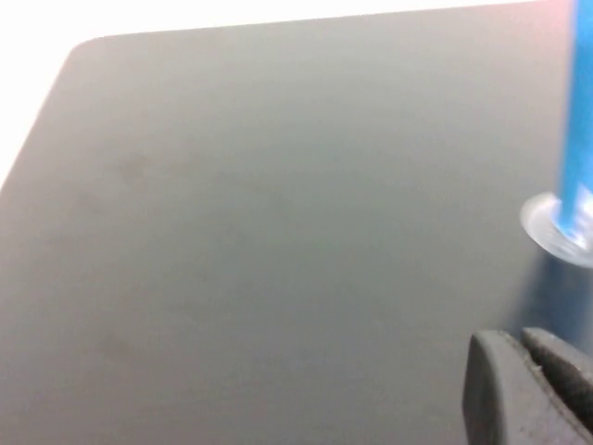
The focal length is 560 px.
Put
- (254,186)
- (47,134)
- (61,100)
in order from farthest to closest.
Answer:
1. (61,100)
2. (47,134)
3. (254,186)

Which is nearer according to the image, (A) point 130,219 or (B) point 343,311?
(B) point 343,311

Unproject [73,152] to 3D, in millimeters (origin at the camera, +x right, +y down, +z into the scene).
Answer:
(-148, -50, 374)

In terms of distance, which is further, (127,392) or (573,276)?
(573,276)

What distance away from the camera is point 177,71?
1.559ft

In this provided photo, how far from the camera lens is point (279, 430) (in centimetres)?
20.8

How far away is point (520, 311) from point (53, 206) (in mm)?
255

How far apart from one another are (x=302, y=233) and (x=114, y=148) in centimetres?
15.7

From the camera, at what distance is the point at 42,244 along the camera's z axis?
300 mm

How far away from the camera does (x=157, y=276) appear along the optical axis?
0.28m

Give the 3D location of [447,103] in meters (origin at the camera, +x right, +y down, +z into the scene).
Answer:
(0.107, -0.090, 0.409)

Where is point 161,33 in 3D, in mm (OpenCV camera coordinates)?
(-132, -188, 549)

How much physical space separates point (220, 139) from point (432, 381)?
0.22m

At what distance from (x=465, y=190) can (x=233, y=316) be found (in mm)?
155

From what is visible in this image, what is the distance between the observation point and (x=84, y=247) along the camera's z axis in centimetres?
29.6

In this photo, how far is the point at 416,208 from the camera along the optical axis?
31.1 centimetres

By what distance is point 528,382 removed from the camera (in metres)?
0.09

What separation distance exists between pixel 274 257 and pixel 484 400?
189mm

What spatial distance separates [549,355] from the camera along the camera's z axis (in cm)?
9.9

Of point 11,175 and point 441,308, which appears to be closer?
point 441,308

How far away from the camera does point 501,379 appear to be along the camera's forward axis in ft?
0.30

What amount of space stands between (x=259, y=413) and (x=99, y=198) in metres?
0.18

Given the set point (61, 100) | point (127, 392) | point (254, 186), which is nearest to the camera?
point (127, 392)
